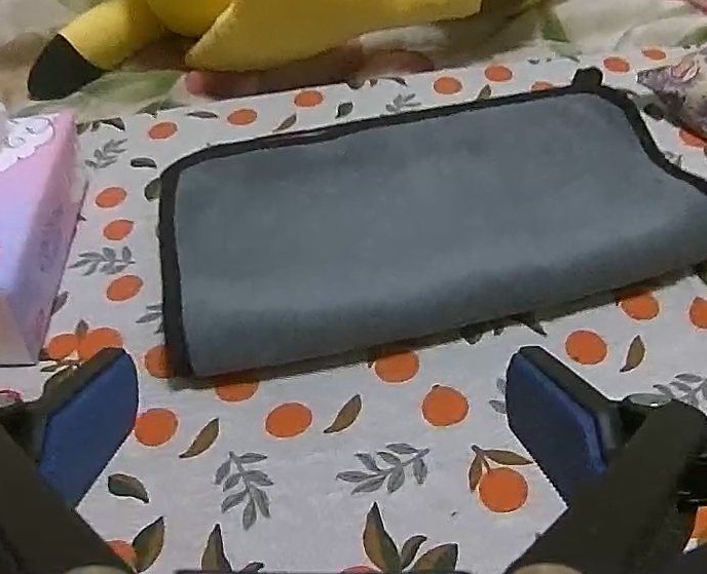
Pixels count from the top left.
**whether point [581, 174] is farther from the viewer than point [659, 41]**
No

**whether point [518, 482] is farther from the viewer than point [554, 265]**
No

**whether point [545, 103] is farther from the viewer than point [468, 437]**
Yes

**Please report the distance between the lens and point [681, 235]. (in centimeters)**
37.1 cm

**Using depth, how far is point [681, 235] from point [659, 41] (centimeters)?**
30.7 cm

